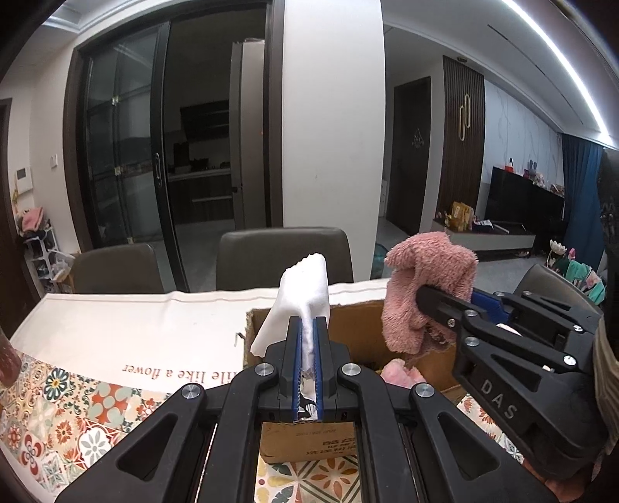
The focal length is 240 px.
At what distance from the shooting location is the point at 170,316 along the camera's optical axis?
475 mm

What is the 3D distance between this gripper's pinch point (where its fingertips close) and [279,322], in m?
0.015

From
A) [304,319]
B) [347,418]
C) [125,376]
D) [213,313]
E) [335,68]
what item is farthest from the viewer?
[335,68]

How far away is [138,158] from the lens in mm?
1118

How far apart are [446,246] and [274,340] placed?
0.377 feet

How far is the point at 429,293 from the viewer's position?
128 millimetres

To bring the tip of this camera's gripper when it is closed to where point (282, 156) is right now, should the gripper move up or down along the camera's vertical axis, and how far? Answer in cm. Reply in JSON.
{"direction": "up", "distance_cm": 61.4}

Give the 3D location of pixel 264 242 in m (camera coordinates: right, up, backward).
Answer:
(-0.115, 0.057, -0.634)

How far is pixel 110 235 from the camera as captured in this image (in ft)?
4.310

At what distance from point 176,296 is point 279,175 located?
3.016ft

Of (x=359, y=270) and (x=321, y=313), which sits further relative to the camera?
(x=359, y=270)

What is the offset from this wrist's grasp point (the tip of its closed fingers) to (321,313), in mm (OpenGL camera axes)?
(8, 7, -1)

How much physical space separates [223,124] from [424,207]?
114.29 inches

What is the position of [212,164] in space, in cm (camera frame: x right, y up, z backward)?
(-139.5, 146.7, -312.3)

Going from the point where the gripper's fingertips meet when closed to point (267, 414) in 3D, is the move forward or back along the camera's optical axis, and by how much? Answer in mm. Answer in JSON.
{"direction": "back", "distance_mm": 65}

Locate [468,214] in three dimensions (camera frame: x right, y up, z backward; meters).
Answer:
(1.677, 0.500, -2.021)

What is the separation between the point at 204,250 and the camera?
2422mm

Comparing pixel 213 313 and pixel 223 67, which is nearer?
pixel 213 313

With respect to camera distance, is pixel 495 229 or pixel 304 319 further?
pixel 495 229

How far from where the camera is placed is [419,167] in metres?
2.573

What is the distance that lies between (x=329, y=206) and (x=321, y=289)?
127.9 centimetres

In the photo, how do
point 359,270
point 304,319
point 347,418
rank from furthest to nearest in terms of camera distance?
point 359,270
point 304,319
point 347,418

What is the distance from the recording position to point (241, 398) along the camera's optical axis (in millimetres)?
63

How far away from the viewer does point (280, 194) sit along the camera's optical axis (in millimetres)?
1295

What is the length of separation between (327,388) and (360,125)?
1391 millimetres

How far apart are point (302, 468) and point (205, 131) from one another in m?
3.672

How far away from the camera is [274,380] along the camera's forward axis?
0.249 feet
